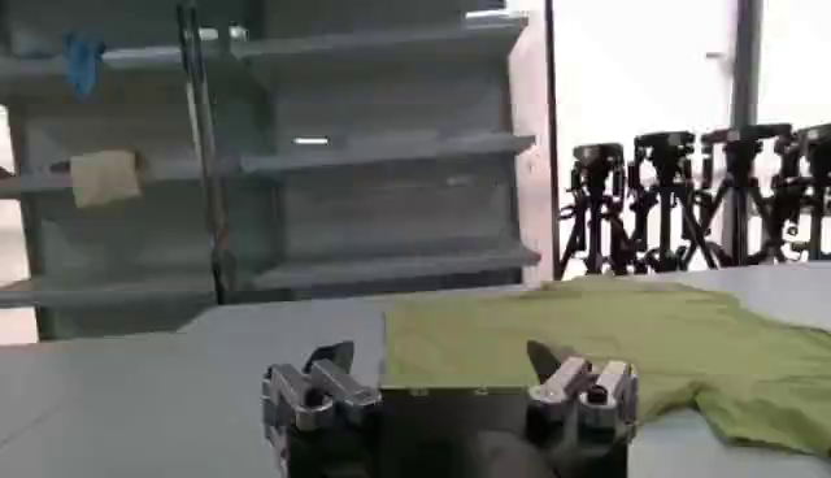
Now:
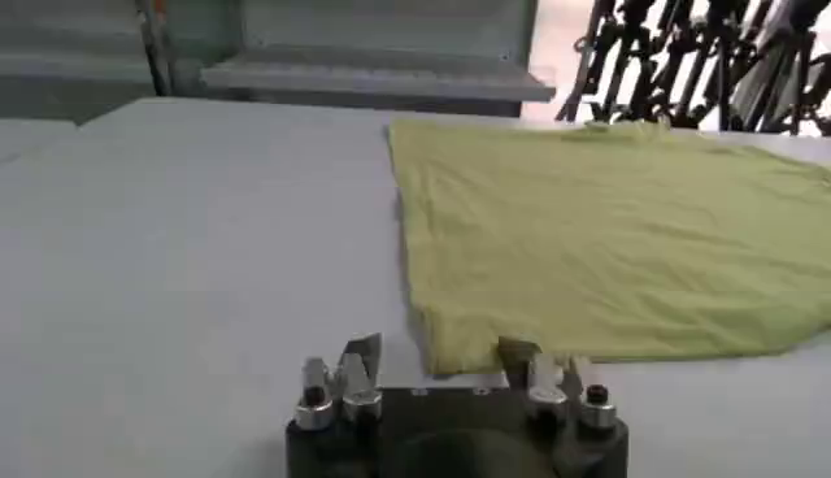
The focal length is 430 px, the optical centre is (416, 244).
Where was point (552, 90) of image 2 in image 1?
[538, 256]
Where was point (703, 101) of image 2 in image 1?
[685, 243]
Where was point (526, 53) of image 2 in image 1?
[517, 228]
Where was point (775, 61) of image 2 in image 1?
[731, 204]
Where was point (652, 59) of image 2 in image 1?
[619, 217]
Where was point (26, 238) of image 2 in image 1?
[143, 411]
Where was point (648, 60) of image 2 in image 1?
[616, 218]
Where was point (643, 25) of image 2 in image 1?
[605, 193]
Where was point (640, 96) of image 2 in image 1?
[616, 248]
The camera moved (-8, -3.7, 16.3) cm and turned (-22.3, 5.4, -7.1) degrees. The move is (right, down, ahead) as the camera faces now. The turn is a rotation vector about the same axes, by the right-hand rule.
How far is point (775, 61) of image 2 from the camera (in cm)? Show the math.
Same point in image 1: (731, 204)
Lens distortion: small
Corrected for the turn = (731, 204) rotated by (22.3, -5.4, 7.1) degrees = (712, 69)
Shift in x = 712 - 775 = -63 px
Pixels from centre = 712 - 416 = 296 px
Depth = (focal length * move right - pixels from centre * move ahead) / shift = (430 * (-8) - 296 * 16.3) / (-63) = (-3440 - 4824.8) / (-63) = -8264.8 / (-63) = 131.2 cm
